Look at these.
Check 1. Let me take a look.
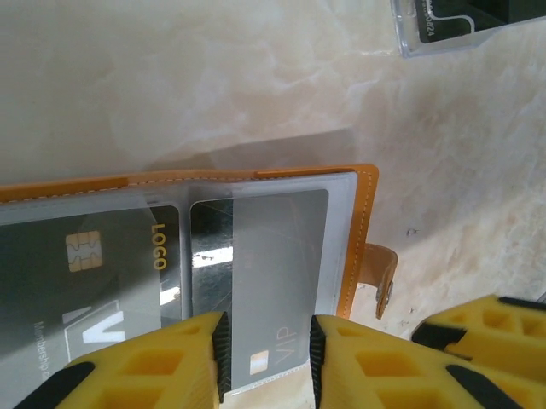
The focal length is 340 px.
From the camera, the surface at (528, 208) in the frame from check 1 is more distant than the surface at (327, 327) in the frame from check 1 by 25.3 centimeters.
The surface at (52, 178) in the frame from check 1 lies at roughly 9.2 centimeters from the camera.
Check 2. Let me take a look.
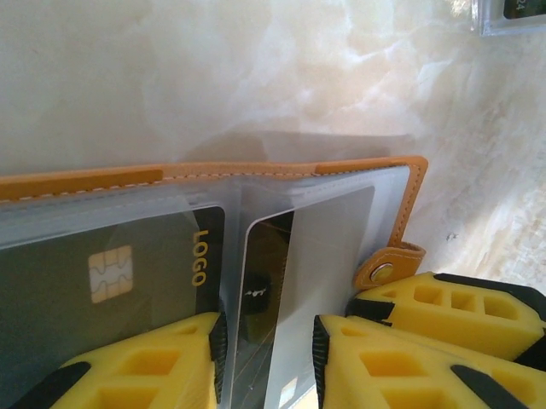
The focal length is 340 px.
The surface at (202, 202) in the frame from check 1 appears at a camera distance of 10.6 centimeters.
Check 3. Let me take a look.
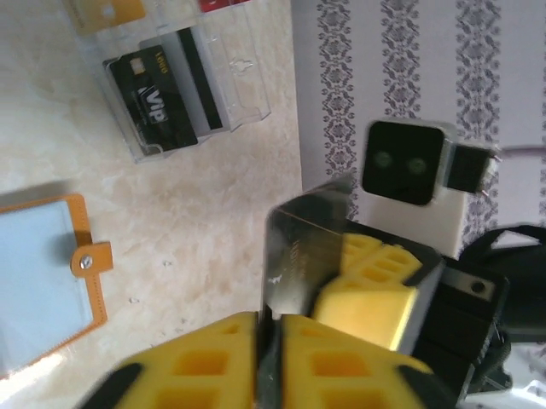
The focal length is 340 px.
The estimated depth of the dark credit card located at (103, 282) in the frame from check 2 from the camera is 6.4 centimeters.
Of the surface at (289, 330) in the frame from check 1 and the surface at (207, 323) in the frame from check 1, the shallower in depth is the surface at (207, 323) in the frame from check 1.
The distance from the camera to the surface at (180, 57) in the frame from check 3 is 27.4 centimeters.
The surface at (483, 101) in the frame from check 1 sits 22.0 centimeters from the camera.
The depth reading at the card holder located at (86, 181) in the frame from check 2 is 6.4 centimeters.
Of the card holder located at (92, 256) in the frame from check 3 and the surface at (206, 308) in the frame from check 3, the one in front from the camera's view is the card holder located at (92, 256) in the frame from check 3.
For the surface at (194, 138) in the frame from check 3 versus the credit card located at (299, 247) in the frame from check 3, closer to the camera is the credit card located at (299, 247) in the frame from check 3.
